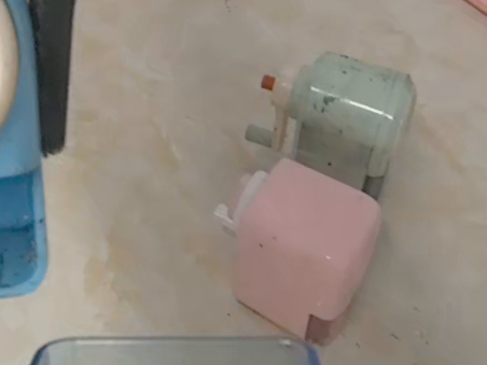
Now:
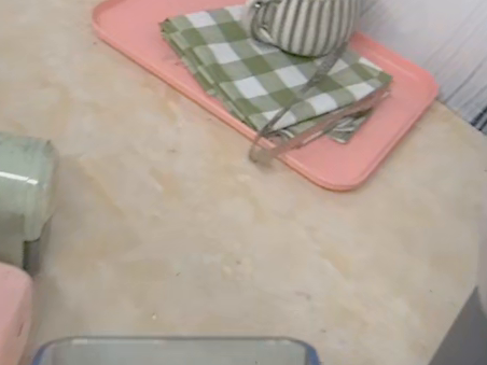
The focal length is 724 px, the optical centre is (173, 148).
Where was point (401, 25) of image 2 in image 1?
out of view
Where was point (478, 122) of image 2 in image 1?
out of view
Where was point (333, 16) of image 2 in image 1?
out of view
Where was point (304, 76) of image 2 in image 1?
out of view
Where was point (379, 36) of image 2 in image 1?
out of view
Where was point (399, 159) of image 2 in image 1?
out of view
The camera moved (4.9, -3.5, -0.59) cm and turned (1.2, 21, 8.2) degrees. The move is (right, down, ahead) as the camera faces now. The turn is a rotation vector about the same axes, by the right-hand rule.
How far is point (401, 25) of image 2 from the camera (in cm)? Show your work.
Match in image 1: out of view, so can't triangulate
Depth by eye: about 73.0 cm
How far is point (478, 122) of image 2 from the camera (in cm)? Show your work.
Match in image 1: out of view, so can't triangulate
Depth by eye: about 69.2 cm
